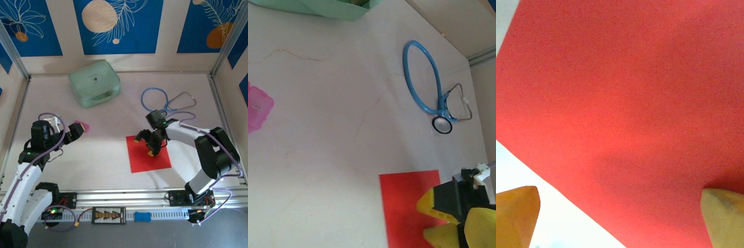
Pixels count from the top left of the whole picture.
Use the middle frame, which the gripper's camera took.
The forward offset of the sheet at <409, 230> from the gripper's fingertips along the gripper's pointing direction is 21 cm.
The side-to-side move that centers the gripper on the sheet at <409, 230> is 10 cm right.
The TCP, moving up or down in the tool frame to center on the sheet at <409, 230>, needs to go 23 cm down.
